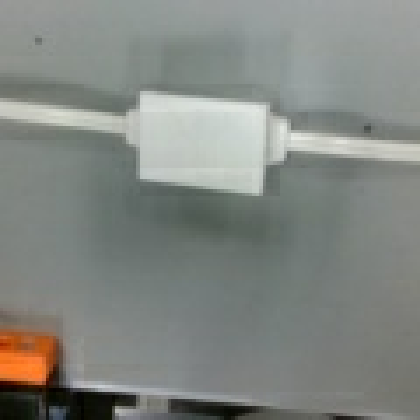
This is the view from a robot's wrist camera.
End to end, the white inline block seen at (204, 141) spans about 43 mm.
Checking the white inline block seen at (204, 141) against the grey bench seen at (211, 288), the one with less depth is the white inline block.
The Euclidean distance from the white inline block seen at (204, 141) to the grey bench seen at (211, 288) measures 74 mm.
